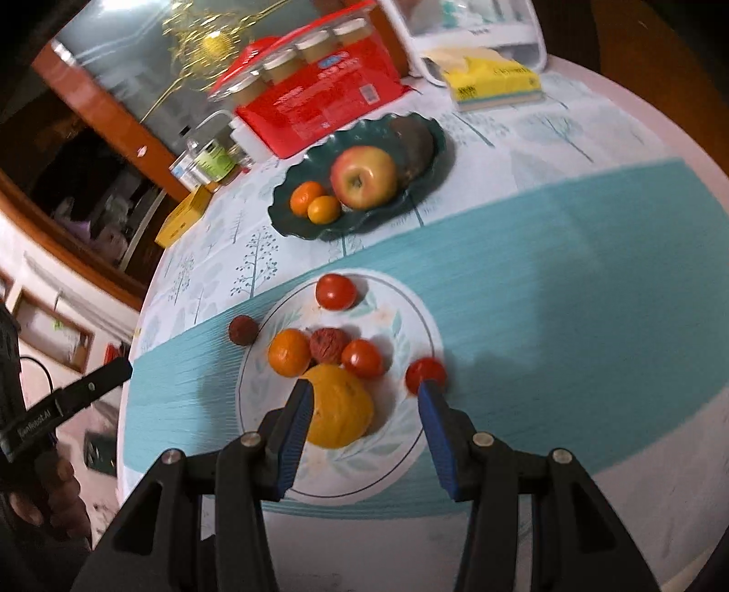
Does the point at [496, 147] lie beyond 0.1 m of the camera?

Yes

